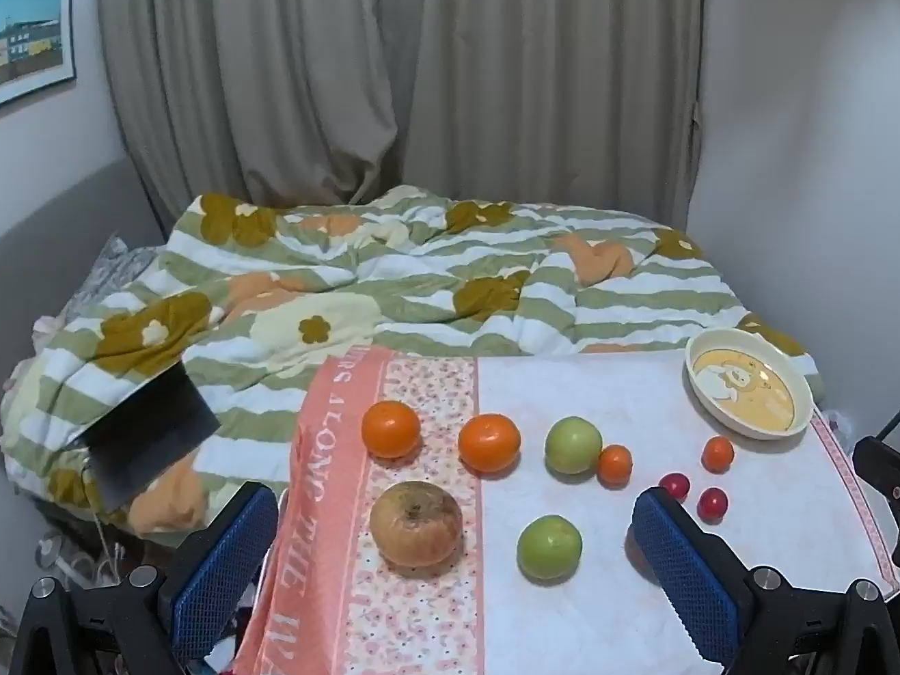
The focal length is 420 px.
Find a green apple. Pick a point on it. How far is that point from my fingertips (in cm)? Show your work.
Where the fingertips would meet: at (457, 476), depth ≈ 13.1 cm
Green apple: at (572, 446), depth ≈ 36.5 cm
Ahead = object depth - fingertip depth = 36.5 - 13.1 = 23.4 cm
Right of the fingertips ≈ 10.3 cm
Down from the fingertips ≈ 3.7 cm
Distance = √(ahead² + right² + down²) = √(23.4² + 10.3² + 3.7²) = 25.8 cm
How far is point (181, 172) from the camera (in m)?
1.219
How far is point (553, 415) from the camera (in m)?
0.447
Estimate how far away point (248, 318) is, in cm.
82.8
